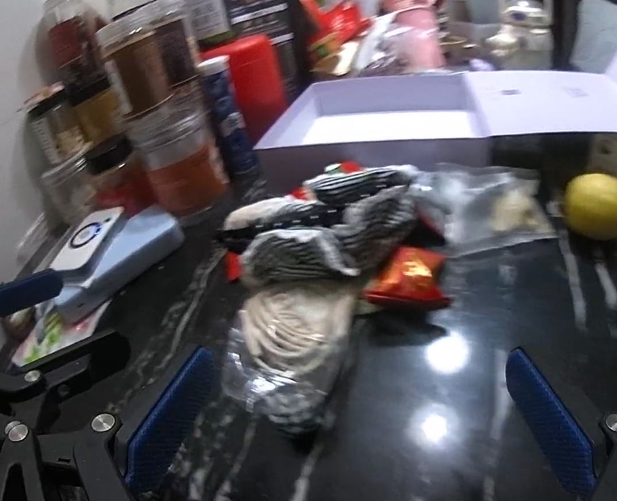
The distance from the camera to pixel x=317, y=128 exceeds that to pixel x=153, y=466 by 41.0 cm.
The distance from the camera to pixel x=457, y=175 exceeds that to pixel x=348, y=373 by 5.4 cm.
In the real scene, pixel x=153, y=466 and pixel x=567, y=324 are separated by 23.5 cm, point to point.
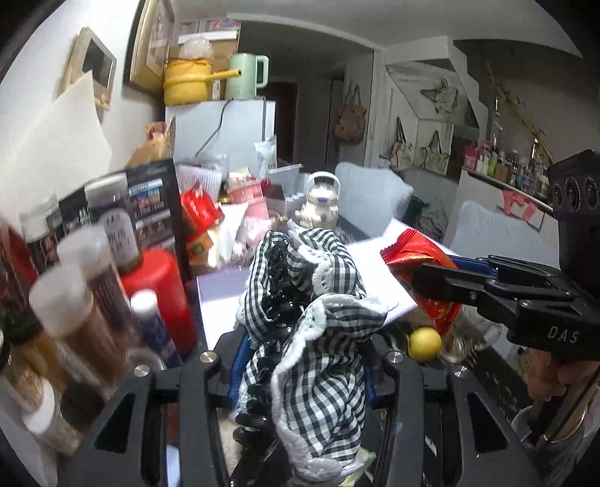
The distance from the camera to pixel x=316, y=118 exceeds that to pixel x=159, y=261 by 281.7 cm.
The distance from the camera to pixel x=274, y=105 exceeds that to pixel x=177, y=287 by 63.0 cm.
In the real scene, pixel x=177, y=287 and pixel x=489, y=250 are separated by 80.6 cm, point to point.
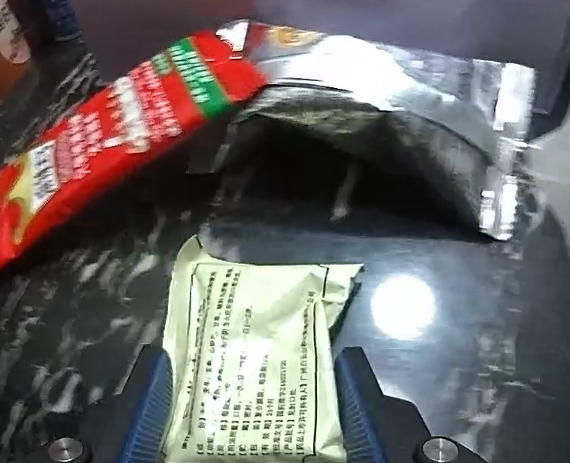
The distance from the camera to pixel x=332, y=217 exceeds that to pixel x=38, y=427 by 3.9 cm.
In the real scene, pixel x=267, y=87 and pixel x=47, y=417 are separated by 12.7 cm, point to point.
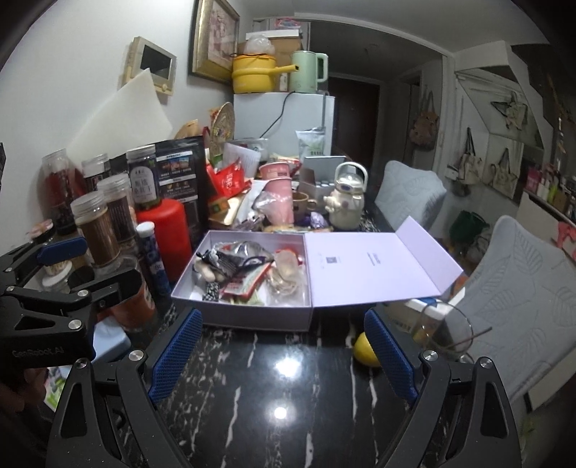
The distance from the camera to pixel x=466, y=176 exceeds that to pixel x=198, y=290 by 101.5 cm.
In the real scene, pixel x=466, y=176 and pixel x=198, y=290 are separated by 218.8 cm, point to point.
